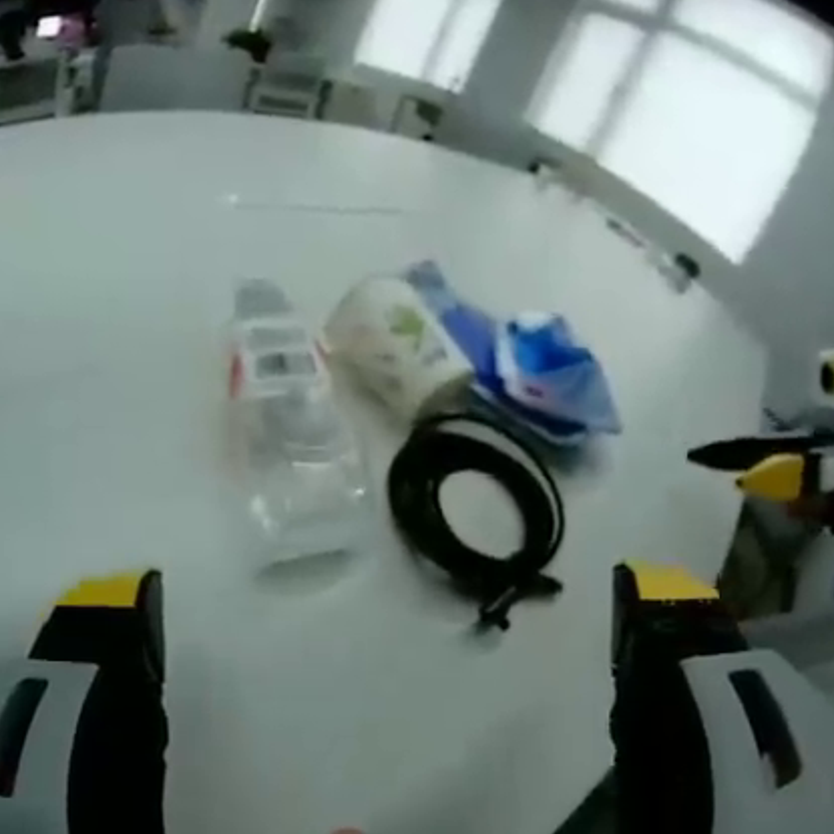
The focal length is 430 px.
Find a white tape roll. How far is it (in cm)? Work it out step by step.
Pixel: (380, 330)
Edge pixels: (347, 295), (448, 396)
Size in pixels = sqrt((448 - 347)^2 + (396 - 295)^2) = 143 px
Real size ≈ 8.8 cm
Distance from the camera = focal length * real size / size in pixels = 430 * 8.8 / 143 = 26.5 cm
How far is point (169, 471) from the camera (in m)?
0.197
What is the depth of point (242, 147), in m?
0.607
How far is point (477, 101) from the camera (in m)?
2.565
